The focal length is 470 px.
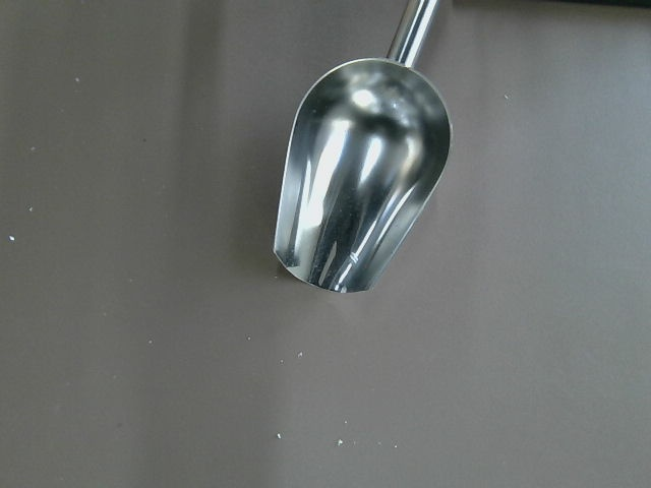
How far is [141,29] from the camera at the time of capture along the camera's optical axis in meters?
0.336

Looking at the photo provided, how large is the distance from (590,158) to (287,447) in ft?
0.955

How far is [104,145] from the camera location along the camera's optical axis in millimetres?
329

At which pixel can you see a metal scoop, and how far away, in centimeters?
(361, 203), 30.5 centimeters

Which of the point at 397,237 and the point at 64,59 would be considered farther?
the point at 64,59

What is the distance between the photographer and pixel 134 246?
324 mm

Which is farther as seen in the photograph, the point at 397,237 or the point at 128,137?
the point at 128,137

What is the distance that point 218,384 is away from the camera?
0.319 m

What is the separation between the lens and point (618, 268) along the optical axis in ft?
1.072

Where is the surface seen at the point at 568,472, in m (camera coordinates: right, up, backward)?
(0.163, -0.156, -0.317)

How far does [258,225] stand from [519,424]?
0.734 feet

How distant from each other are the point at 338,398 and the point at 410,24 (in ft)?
0.804

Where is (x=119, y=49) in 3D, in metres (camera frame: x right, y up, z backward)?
(-0.148, 0.138, -0.334)

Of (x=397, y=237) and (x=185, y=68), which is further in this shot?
(x=185, y=68)

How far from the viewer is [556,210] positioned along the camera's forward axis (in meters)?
0.329

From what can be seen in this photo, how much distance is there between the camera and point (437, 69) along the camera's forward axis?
1.100 ft

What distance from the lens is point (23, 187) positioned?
1.071 ft

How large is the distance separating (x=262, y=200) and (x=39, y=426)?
214mm
